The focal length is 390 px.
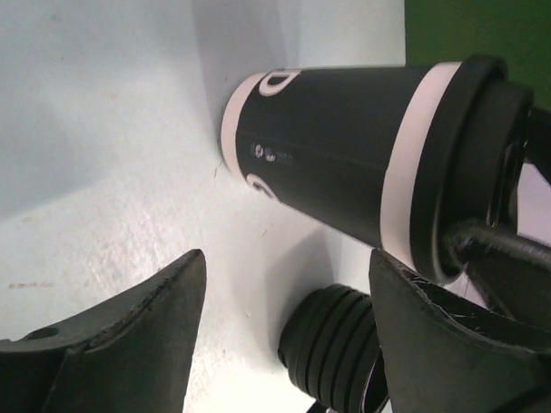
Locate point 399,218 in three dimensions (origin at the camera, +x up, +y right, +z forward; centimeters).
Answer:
(-0.4, 4.1, 12.8)

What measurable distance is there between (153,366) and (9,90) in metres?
0.102

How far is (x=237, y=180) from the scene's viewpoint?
218 millimetres

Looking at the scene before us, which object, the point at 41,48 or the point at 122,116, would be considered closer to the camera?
the point at 41,48

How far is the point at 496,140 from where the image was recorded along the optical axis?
11.5 centimetres

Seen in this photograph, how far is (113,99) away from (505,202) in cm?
15.3

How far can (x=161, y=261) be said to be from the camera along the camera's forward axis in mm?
195

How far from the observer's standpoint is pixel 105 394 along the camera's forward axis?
7.0 cm

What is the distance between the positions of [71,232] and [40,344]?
0.343 ft

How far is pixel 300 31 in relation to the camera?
221mm

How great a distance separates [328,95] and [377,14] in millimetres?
159

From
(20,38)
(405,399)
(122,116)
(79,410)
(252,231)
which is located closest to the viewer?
(79,410)

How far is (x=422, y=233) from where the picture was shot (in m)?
0.125

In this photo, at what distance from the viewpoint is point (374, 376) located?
271mm

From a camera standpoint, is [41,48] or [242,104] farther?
[242,104]

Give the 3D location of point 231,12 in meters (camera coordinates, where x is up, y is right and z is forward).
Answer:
(0.091, -0.020, 0.184)

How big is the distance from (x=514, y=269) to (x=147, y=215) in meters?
0.148

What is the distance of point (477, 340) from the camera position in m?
0.064

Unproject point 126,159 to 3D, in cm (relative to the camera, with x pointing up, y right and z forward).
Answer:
(2.0, -6.3, 16.6)

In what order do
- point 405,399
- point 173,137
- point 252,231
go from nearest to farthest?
1. point 405,399
2. point 173,137
3. point 252,231

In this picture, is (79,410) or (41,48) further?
(41,48)

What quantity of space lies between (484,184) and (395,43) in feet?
0.734

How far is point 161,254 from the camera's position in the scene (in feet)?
0.636
